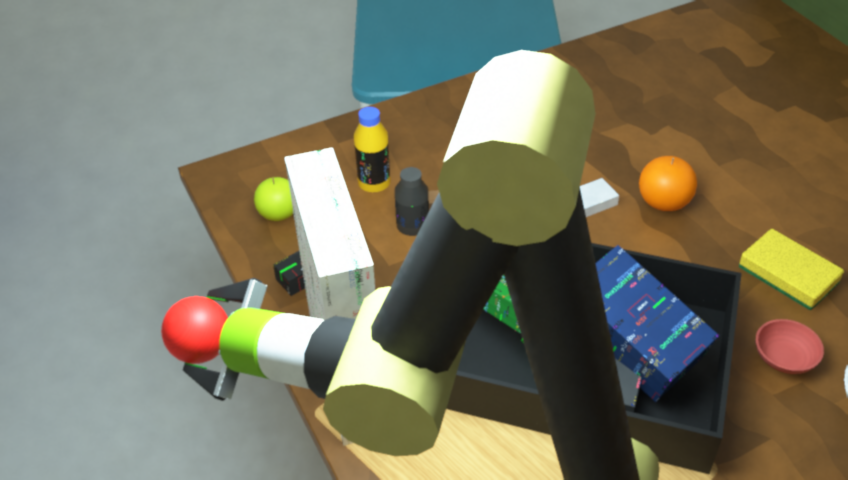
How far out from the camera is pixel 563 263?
69.8 centimetres

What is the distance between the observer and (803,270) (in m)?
1.321

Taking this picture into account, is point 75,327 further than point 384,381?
Yes

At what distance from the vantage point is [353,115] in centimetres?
162.3

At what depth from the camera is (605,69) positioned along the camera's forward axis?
1.700 m

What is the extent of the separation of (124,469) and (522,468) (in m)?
1.027

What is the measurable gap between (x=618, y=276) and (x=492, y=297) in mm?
157

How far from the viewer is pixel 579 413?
31.75 inches

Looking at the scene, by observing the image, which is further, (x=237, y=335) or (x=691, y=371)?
(x=691, y=371)

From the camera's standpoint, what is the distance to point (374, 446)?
0.767m

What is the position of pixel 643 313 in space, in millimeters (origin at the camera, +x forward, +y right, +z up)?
(1174, 264, -88)

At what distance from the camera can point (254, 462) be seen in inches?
74.29

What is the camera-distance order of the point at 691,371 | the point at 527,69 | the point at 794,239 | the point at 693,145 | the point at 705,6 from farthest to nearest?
the point at 705,6 → the point at 693,145 → the point at 794,239 → the point at 691,371 → the point at 527,69

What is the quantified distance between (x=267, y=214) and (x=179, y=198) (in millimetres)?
1078

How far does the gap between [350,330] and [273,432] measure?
1.220 m

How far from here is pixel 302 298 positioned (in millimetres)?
1339

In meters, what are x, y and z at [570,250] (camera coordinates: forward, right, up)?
(0.694, 0.104, -0.007)
